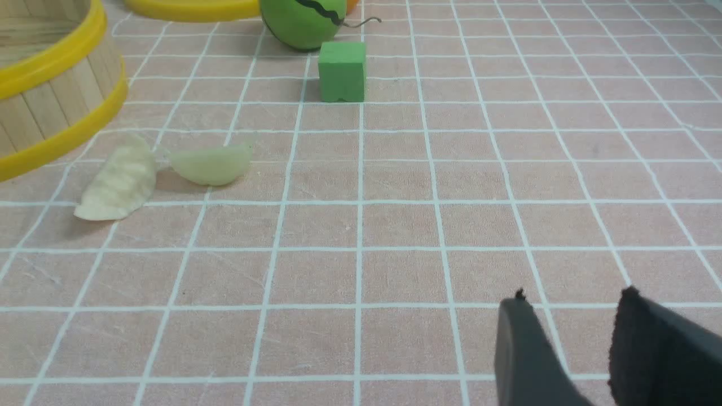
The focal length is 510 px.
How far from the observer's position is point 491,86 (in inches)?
16.89

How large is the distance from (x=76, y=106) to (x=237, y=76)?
129mm

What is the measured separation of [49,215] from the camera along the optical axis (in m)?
0.314

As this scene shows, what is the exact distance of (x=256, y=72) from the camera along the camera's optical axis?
0.445m

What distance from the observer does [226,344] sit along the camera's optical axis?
248 mm

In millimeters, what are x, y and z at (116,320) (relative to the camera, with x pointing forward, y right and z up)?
(259, -128, -54)

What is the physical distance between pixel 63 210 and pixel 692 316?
36.2cm

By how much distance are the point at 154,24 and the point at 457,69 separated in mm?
308

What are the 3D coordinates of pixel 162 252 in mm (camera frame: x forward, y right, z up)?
(292, -119, -23)

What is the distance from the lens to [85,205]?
0.297 m

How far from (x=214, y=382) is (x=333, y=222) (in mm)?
115

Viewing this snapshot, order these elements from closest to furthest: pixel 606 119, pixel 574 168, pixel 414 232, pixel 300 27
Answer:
pixel 414 232 → pixel 574 168 → pixel 606 119 → pixel 300 27

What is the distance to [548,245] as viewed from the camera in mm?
296

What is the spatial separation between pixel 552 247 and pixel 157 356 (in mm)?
217

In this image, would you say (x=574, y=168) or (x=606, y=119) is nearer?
(x=574, y=168)

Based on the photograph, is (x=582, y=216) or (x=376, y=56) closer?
(x=582, y=216)

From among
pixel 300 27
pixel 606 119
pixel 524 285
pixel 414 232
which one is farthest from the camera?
pixel 300 27

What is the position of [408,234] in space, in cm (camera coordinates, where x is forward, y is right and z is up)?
(30.2, 2.1, -1.3)

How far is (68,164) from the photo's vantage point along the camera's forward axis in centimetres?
34.8

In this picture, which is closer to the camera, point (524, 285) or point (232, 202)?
point (524, 285)

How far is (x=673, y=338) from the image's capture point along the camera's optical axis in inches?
3.54

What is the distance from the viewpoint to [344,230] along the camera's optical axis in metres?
0.305

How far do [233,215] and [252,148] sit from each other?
70mm
